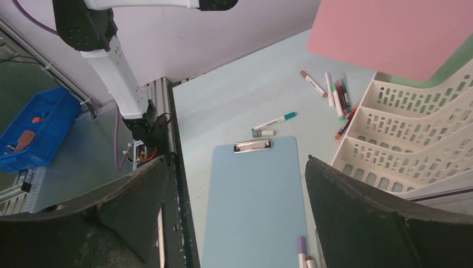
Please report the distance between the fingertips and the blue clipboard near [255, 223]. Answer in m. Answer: 0.399
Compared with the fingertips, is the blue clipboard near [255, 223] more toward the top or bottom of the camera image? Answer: bottom
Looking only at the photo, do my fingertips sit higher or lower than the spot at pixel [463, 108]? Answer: lower
